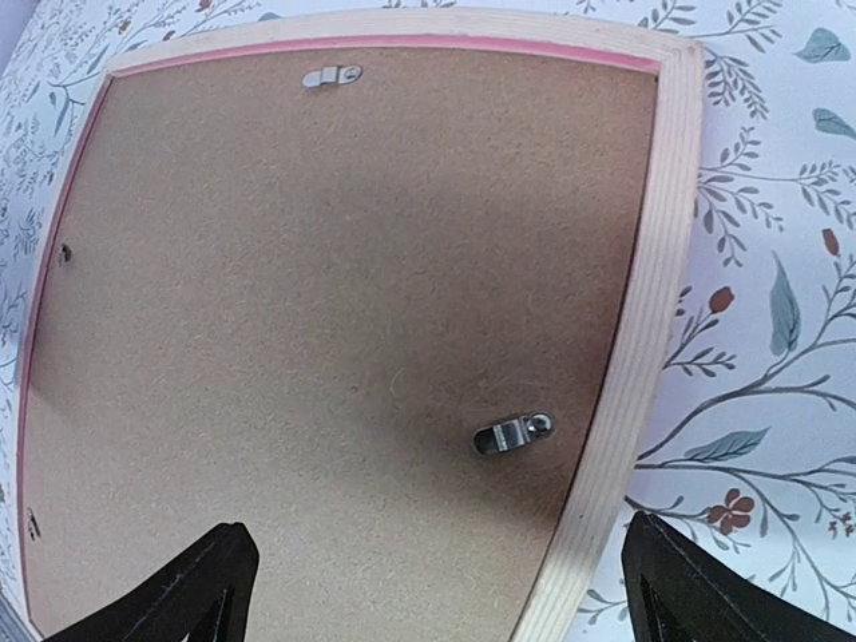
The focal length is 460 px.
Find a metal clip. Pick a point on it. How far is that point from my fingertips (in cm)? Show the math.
Where the fingertips would meet: at (436, 552), depth ≈ 9.3 cm
Metal clip: at (512, 434), depth ≈ 12.5 cm
Forward = object depth − fingertip depth = 12.5 − 9.3 = 3.2 cm
Right of the fingertips ≈ 2.2 cm
Down from the fingertips ≈ -2.0 cm
Straight-line distance = √(forward² + right² + down²) = √(3.2² + 2.2² + (-2.0)²) = 4.4 cm
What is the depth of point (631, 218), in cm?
12.3
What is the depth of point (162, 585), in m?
0.063
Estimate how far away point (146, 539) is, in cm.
16.6
